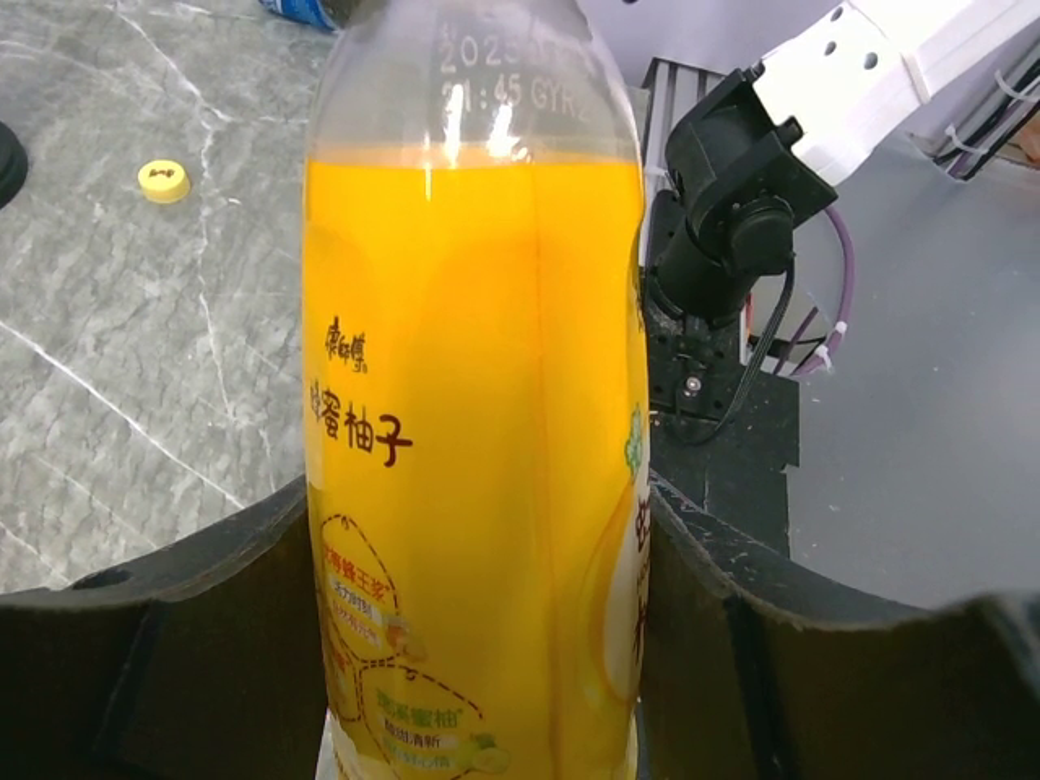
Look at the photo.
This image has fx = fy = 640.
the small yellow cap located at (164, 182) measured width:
3.0 cm
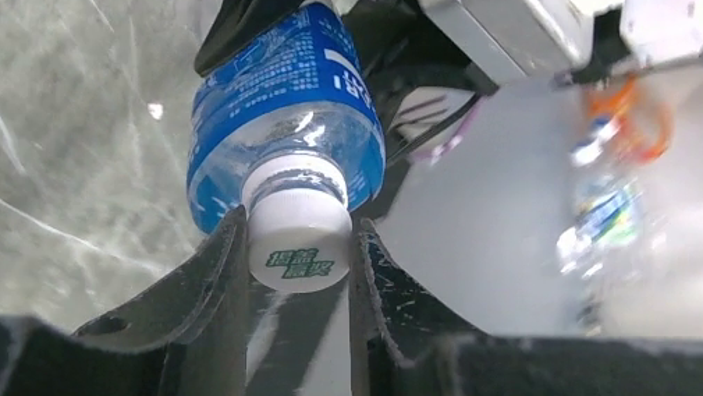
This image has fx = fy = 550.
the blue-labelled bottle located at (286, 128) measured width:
6.4 cm
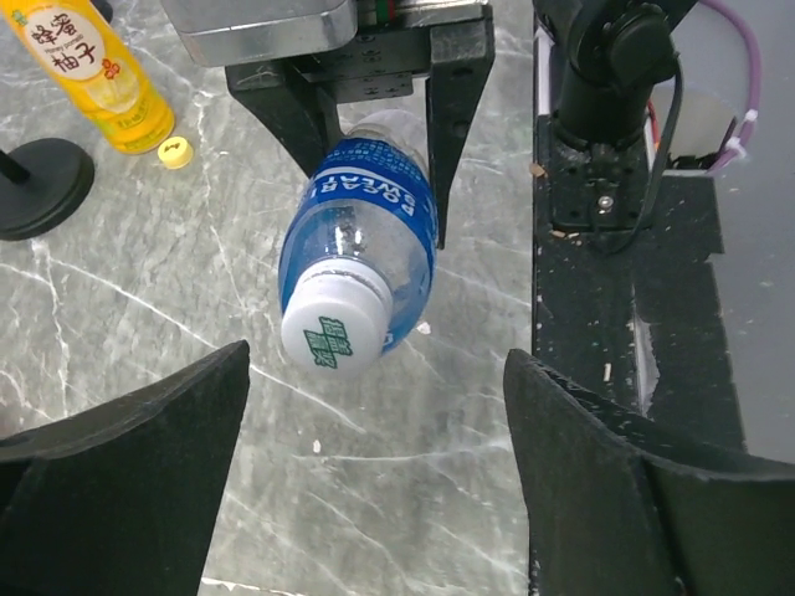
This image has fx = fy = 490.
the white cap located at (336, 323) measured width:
2.8 cm
